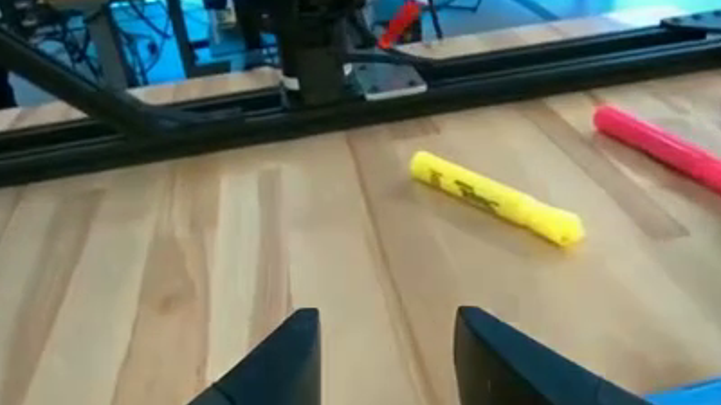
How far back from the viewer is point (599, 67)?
0.494 m

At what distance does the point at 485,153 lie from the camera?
0.423 m

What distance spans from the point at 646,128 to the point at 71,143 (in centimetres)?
42.8

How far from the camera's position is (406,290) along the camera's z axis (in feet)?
1.005

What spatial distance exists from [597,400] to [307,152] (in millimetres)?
398

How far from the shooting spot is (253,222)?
37.8cm

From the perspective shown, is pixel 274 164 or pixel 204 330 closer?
pixel 204 330

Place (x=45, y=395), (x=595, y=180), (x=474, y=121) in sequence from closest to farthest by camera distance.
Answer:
(x=45, y=395)
(x=595, y=180)
(x=474, y=121)

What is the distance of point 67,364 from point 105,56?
1311 millimetres

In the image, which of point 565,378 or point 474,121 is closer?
point 565,378

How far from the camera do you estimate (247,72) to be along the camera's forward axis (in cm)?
60.5

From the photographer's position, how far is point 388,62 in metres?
0.512

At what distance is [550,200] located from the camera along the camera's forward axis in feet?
1.198

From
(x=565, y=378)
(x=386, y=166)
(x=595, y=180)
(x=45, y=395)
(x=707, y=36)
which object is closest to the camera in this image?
(x=565, y=378)

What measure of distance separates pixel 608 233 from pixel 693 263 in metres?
0.045

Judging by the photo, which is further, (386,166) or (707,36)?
(707,36)

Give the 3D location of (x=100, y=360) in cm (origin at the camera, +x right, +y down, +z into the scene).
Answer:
(-13.0, 7.9, 28.4)

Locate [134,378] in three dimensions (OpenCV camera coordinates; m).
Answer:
(-0.108, 0.085, 0.272)

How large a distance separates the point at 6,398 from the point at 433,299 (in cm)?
21.3

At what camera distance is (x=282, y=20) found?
42.9 centimetres

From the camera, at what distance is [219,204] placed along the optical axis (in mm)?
403

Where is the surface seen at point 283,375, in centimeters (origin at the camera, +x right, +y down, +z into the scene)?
(-1.0, 2.3, 7.6)

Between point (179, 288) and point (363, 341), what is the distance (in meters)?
0.116
